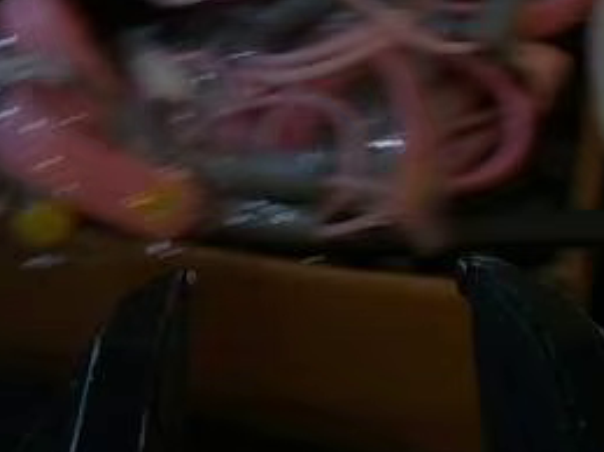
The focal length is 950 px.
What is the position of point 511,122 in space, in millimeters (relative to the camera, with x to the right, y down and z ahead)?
(133, -66, 606)

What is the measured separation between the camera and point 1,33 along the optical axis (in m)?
0.619

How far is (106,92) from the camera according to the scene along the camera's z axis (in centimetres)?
59.2

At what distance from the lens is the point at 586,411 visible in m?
0.080

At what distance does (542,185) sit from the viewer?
0.597 metres

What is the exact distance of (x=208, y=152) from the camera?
1.930 ft

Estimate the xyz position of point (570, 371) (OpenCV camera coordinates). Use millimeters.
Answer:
(23, 12, 84)

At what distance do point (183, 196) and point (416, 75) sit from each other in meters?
0.161

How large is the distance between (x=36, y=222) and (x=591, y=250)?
0.322 metres

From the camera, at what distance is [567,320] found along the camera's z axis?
0.092 meters

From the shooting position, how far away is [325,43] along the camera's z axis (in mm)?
590

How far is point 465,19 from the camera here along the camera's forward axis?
594 mm

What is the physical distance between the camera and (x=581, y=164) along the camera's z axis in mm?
590

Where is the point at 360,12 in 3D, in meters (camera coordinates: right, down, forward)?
(0.036, -0.133, 0.587)

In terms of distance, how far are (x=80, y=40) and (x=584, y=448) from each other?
1.944 feet

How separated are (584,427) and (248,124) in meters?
0.531
